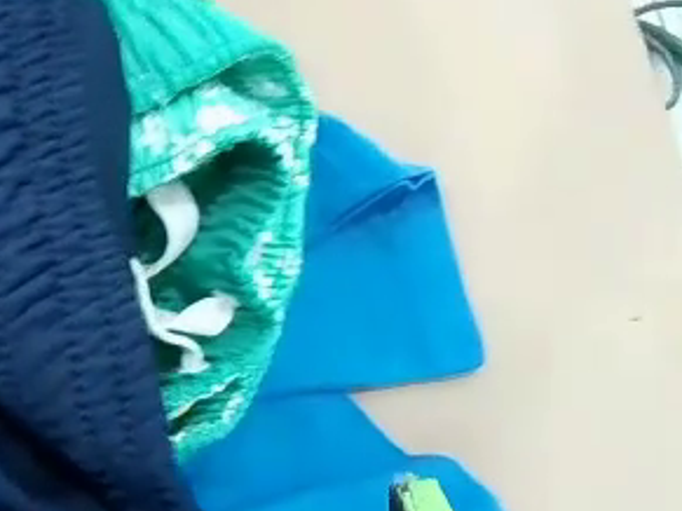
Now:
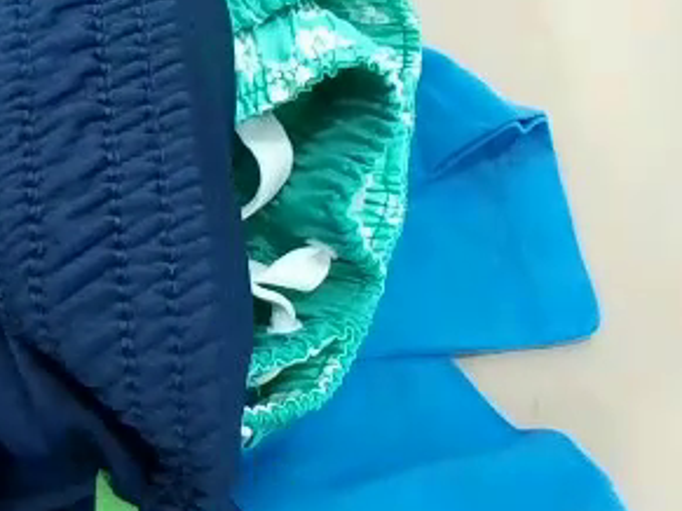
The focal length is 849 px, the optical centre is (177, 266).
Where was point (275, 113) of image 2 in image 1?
[182, 180]
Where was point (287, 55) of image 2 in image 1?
[189, 130]
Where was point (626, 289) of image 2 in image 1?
[512, 326]
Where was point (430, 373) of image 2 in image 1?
[327, 407]
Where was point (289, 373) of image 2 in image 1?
[197, 408]
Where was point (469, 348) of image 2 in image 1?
[364, 383]
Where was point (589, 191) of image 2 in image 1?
[477, 238]
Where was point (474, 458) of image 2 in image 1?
[370, 481]
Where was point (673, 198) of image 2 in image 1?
[558, 241]
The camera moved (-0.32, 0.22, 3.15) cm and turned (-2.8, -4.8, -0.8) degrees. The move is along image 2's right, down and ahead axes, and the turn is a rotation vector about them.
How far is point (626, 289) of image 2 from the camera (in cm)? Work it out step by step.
Match in image 1: (512, 326)
Lens distortion: too large to triangulate
Depth ≈ 28.2 cm
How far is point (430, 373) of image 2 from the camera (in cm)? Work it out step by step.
Match in image 1: (327, 407)
Lens distortion: too large to triangulate
Depth ≈ 26.8 cm
